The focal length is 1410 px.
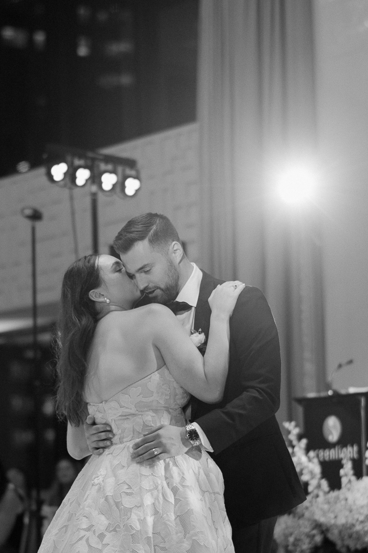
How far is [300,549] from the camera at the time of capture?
5.82 m

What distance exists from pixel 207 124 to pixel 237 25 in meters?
0.65

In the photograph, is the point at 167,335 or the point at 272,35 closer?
the point at 167,335

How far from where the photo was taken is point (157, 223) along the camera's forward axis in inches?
138

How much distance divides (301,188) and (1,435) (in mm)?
4959

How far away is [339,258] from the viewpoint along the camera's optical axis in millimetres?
8475

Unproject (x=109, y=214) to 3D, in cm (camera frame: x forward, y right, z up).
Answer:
(1055, -55, 46)

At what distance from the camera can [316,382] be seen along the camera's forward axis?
859cm

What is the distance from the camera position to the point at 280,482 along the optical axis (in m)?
3.70

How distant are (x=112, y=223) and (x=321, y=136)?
236 centimetres

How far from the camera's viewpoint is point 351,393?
6.32 m

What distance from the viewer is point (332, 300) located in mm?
8492

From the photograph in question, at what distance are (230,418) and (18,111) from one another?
9082mm

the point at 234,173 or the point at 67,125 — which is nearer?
the point at 234,173

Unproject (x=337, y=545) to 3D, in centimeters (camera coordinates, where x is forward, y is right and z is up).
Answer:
(577, 63, -111)

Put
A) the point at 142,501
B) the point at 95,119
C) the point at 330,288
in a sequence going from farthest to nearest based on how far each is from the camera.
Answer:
the point at 95,119 → the point at 330,288 → the point at 142,501

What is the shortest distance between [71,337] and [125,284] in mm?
187

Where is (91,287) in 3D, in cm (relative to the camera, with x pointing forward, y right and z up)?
(347, -23, -3)

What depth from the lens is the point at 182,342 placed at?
340 centimetres

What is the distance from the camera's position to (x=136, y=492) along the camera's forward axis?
3.35 meters

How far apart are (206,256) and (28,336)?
3.59 metres

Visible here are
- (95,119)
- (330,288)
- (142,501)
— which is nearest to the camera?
(142,501)

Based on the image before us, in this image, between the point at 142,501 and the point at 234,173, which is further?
the point at 234,173
